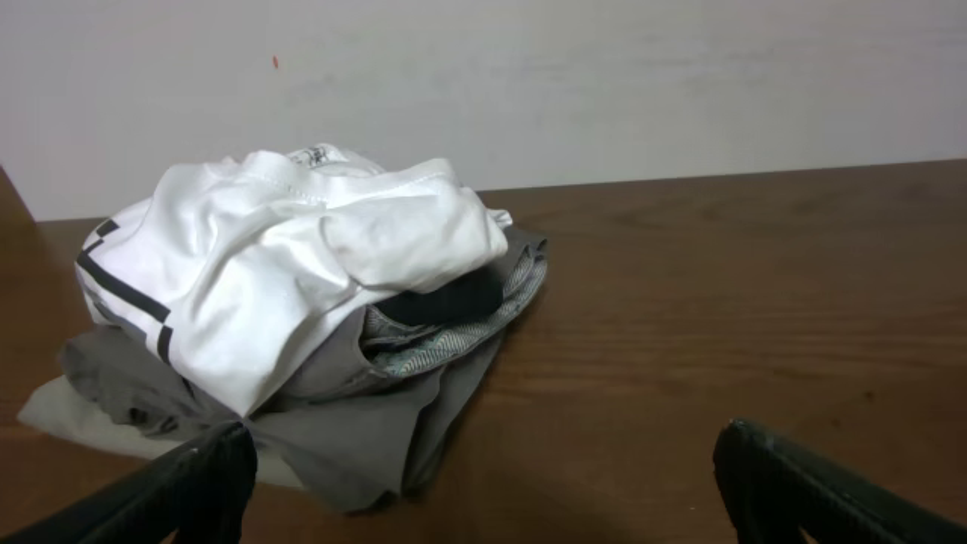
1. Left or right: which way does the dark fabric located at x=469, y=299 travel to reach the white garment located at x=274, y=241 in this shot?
Left
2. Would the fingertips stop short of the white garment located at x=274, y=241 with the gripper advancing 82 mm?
Yes
